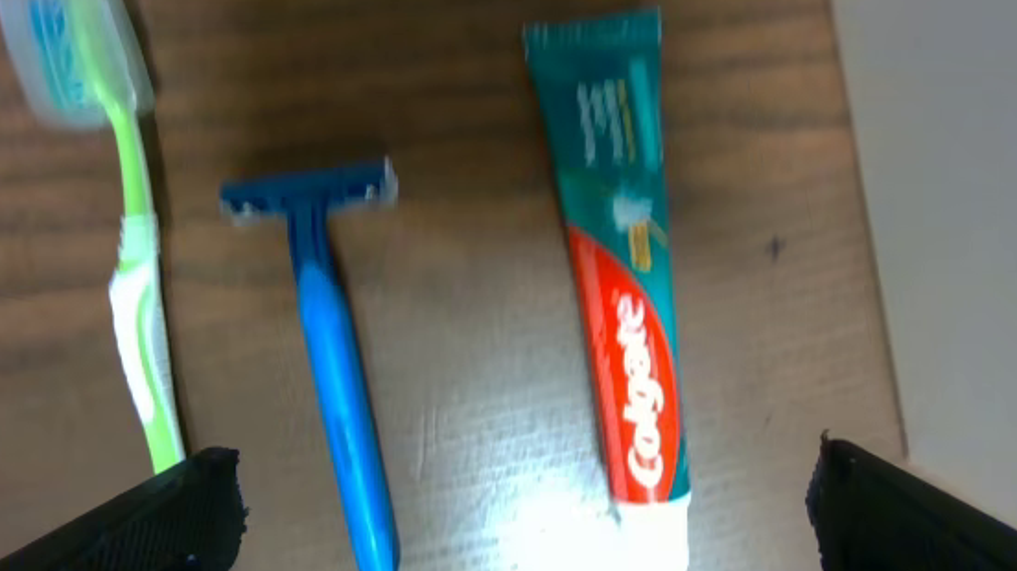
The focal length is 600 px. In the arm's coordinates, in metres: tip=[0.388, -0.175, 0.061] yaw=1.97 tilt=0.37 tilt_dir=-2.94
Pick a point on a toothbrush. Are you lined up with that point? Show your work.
Toothbrush: at (78, 61)
Spot straight below the gripper: (491, 365)
Error right in the picture ≈ -0.096 m
Error up in the picture ≈ 0.075 m
Picture right, in the arm's axes = (cos(yaw), sin(yaw)) = (cos(1.97), sin(1.97)) = (-0.389, 0.921)
Picture up, in the arm's axes = (-sin(yaw), cos(yaw)) = (-0.921, -0.389)
Move = error right * picture right + error up * picture up = -0.096 * (-0.389, 0.921) + 0.075 * (-0.921, -0.389) = (-0.032, -0.118) m
Goal = tip + move = (0.388, -0.175) + (-0.032, -0.118) = (0.356, -0.293) m
Distance to move = sqrt((-0.032)^2 + (-0.118)^2) = 0.122 m
Lined up (within 0.02 m)? 0.122 >= 0.02, so no
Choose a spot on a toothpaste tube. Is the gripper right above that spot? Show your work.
Toothpaste tube: at (594, 59)
Spot straight below the gripper: (491, 365)
Error right in the picture ≈ 0.024 m
Error up in the picture ≈ 0.079 m
Picture right, in the arm's axes = (cos(yaw), sin(yaw)) = (cos(1.97), sin(1.97)) = (-0.389, 0.921)
Picture up, in the arm's axes = (-sin(yaw), cos(yaw)) = (-0.921, -0.389)
Move = error right * picture right + error up * picture up = 0.024 * (-0.389, 0.921) + 0.079 * (-0.921, -0.389) = (-0.082, -0.009) m
Goal = tip + move = (0.388, -0.175) + (-0.082, -0.009) = (0.306, -0.184) m
Distance to move = sqrt((-0.082)^2 + (-0.009)^2) = 0.082 m
Lined up (within 0.02 m)? 0.082 >= 0.02, so no
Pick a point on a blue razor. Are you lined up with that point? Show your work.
Blue razor: at (303, 198)
Spot straight below the gripper: (491, 365)
Error right in the picture ≈ -0.047 m
Error up in the picture ≈ 0.045 m
Picture right, in the arm's axes = (cos(yaw), sin(yaw)) = (cos(1.97), sin(1.97)) = (-0.389, 0.921)
Picture up, in the arm's axes = (-sin(yaw), cos(yaw)) = (-0.921, -0.389)
Move = error right * picture right + error up * picture up = -0.047 * (-0.389, 0.921) + 0.045 * (-0.921, -0.389) = (-0.023, -0.061) m
Goal = tip + move = (0.388, -0.175) + (-0.023, -0.061) = (0.365, -0.236) m
Distance to move = sqrt((-0.023)^2 + (-0.061)^2) = 0.065 m
Lined up (within 0.02 m)? 0.065 >= 0.02, so no
